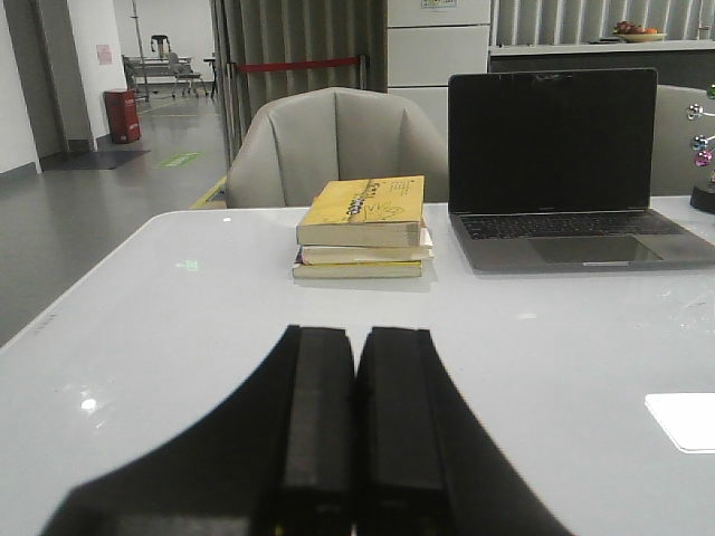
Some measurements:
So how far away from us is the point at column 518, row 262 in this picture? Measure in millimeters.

651

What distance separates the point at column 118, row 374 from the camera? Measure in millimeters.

478

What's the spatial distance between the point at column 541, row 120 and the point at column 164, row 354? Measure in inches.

24

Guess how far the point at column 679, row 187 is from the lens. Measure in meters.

1.06

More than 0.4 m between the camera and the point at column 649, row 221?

Yes.

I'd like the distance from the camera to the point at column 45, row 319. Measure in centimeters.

58

